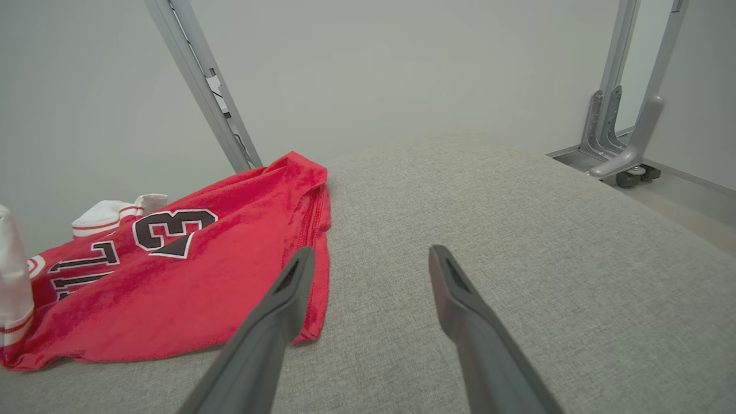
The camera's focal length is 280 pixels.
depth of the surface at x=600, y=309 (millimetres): 160
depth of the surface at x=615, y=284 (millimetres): 172
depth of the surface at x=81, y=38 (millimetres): 465
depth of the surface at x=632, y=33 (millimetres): 693
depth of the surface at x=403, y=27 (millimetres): 588
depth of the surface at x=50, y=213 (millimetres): 589
